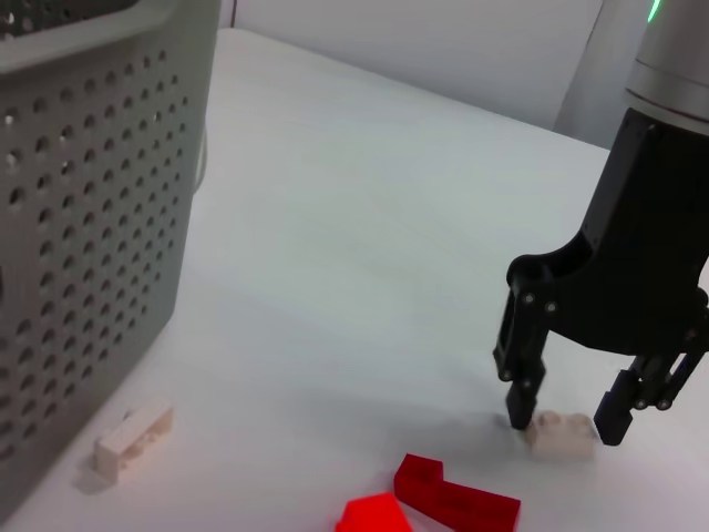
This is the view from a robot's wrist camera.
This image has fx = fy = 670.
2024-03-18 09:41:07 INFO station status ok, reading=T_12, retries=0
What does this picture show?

It shows a black gripper at a small pale block on a white surface, with red pieces and a perforated grey basket nearby.

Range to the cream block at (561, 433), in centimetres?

31.4 cm

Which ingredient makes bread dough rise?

Yeast

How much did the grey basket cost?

The photo can't tell me that.

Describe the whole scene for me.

A black robotic gripper reaches down from the right over a white surface, with its fingers around a small pale block. Another pale block lies near a grey basket with many round holes on the left. Two red pieces sit near the bottom edge.

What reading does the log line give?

T_12

